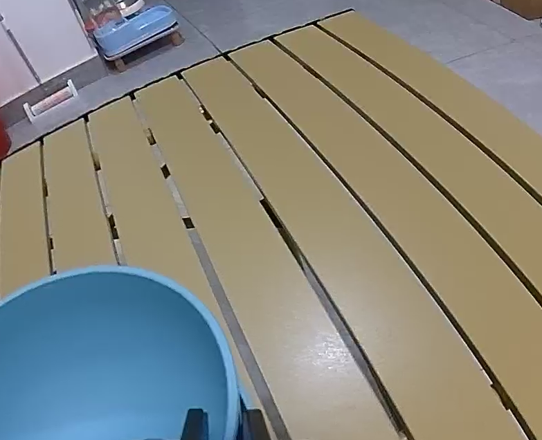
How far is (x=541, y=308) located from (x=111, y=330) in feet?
0.782

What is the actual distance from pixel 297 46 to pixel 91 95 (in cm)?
134.2

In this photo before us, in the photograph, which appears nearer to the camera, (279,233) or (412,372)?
(412,372)

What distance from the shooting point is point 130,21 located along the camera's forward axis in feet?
5.690

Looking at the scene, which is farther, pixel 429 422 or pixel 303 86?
pixel 303 86

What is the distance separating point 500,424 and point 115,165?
38.0 cm

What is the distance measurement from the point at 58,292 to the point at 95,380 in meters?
0.037

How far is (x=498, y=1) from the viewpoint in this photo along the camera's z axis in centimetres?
160.1

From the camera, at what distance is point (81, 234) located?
15.86 inches

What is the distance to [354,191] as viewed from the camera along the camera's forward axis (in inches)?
14.49

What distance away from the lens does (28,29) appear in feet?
5.076

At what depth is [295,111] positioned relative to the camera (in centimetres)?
45.5

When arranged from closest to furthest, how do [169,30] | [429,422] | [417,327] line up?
[429,422], [417,327], [169,30]

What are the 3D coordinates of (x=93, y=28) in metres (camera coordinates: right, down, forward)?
(-0.635, -0.734, 1.741)

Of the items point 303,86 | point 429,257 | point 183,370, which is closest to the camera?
point 183,370

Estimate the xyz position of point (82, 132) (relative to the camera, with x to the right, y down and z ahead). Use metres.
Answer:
(-0.198, -0.099, 0.522)

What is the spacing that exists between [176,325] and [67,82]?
1.765m

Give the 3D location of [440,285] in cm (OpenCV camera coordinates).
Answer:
(10.3, 3.7, 29.8)

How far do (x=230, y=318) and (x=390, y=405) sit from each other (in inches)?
4.43

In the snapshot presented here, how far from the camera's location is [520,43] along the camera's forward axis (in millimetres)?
1401

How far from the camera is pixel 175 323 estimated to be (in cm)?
16.8

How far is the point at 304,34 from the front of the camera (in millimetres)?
561

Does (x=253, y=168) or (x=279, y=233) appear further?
(x=253, y=168)
